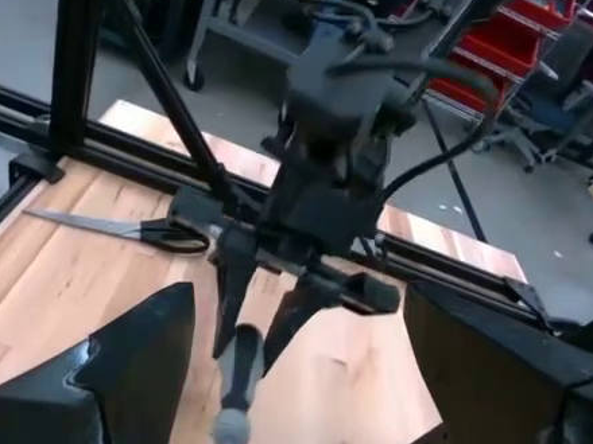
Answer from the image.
How do the point at (59, 328) and the point at (163, 315) compare, which is closer to the camera?
A: the point at (163, 315)
B: the point at (59, 328)
A
Depth-wise, the point at (293, 143) or the point at (566, 53): which comes first?
A: the point at (566, 53)
B: the point at (293, 143)
B
Which has more distance from the camera: the point at (446, 144) or the point at (309, 174)?
A: the point at (309, 174)
B: the point at (446, 144)
B
From the camera, how far is the point at (235, 139)?
A: 1188 millimeters
B: 2118 millimeters
B
From the point at (293, 143), how far is the point at (235, 139)?
A: 2695 millimeters
B: 1875 millimeters
C: 1305 millimeters
D: 3873 millimeters
B
